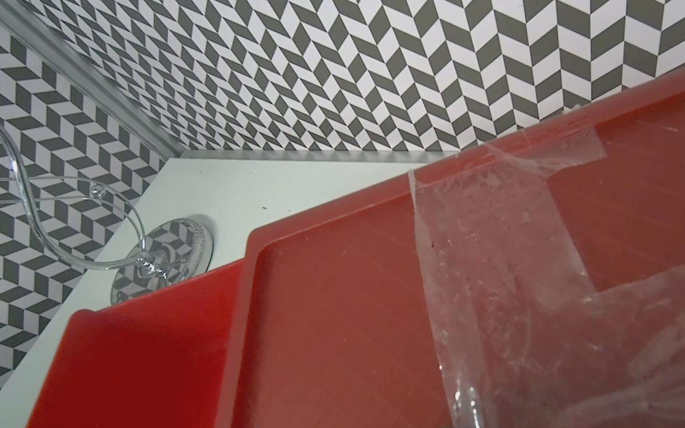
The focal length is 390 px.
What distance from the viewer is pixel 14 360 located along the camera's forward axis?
0.69 metres

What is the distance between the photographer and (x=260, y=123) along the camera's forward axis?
608 mm

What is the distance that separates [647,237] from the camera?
0.319 feet

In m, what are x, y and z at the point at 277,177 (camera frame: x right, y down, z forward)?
(-0.093, -0.050, 0.614)

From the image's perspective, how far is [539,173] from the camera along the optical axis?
119mm

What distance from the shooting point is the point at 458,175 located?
128 mm

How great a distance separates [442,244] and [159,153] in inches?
32.52

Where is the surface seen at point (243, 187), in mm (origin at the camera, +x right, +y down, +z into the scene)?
(-149, -36, 637)

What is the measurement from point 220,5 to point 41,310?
0.57 metres

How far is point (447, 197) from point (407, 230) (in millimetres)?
16

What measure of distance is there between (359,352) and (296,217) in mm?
64

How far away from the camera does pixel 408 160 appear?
19.92 inches

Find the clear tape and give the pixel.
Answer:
(489,250)

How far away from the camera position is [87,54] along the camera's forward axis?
68.4 cm

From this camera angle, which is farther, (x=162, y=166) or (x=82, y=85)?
(x=162, y=166)

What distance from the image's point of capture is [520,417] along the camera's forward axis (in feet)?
0.28

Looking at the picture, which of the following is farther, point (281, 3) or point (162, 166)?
point (162, 166)
